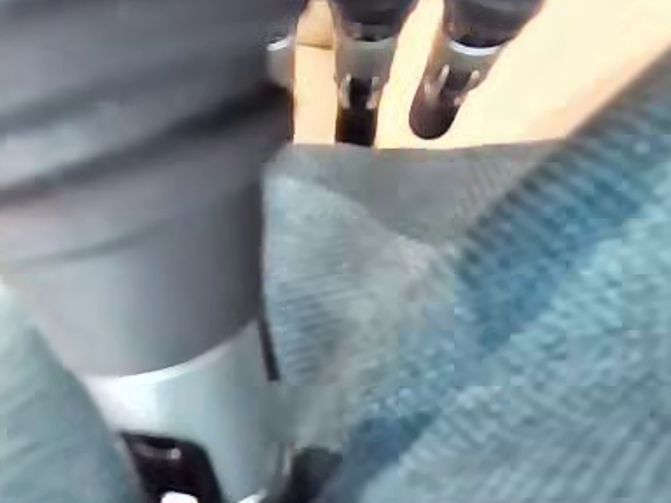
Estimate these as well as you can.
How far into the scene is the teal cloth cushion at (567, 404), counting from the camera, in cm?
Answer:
7.6 cm.
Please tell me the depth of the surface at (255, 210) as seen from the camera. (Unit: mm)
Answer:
66 mm.
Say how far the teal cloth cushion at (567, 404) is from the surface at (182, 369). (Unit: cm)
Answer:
5.3 cm.
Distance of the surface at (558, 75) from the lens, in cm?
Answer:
18.7 cm.
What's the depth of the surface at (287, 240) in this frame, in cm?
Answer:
12.4 cm.
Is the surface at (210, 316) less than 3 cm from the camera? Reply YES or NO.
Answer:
NO.
